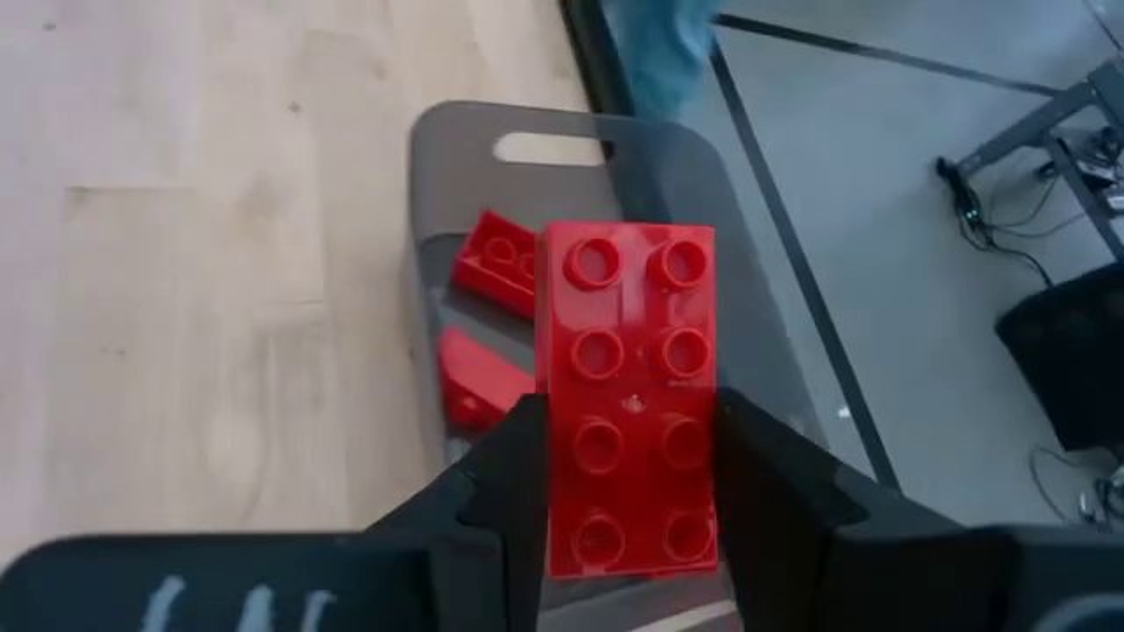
Input: What would a ruler say the red block near (x=626, y=374) is, lengthwise (cm)?
Output: 6.1 centimetres.
Input: I'm curious how wide the red block near (x=626, y=374) is. (Unit: cm)
Output: 2.9 centimetres.
Input: What depth would a depth sensor at the camera report for the red block near (x=626, y=374) (cm)?
Output: 10.0 centimetres.
